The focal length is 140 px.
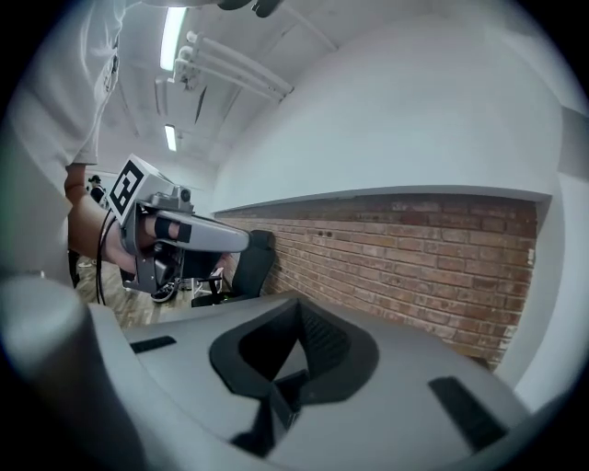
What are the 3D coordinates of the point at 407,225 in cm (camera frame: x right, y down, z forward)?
(50.4, -2.7, 53.9)

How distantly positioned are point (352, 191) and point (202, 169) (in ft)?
16.683

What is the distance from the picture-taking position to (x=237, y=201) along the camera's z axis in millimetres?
1908

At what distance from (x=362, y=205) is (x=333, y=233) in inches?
9.33

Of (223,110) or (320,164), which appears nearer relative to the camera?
(320,164)

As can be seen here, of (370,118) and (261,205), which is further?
(261,205)

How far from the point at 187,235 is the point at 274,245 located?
47.29 inches

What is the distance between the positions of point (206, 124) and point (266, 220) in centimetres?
274.3

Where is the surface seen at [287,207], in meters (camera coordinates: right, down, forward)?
(-0.083, -0.217, 1.222)

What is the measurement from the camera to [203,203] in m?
4.110

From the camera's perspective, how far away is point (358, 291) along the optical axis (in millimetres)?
678

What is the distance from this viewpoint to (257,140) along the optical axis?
170.7 cm

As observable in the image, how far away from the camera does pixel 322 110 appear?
82.0cm

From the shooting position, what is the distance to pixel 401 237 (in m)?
0.553

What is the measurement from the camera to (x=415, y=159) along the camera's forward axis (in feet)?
1.356

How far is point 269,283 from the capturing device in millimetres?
1323

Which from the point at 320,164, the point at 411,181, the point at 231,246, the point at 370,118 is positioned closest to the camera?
the point at 231,246

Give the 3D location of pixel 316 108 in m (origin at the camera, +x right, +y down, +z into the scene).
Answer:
(0.150, -0.973, 0.874)

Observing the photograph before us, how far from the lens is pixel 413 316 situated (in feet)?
1.489

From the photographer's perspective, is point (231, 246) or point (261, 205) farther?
point (261, 205)

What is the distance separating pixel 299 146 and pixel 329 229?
676 mm

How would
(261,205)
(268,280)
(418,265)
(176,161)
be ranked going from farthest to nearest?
(176,161) → (261,205) → (268,280) → (418,265)

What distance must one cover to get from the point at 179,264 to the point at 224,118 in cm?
319.8
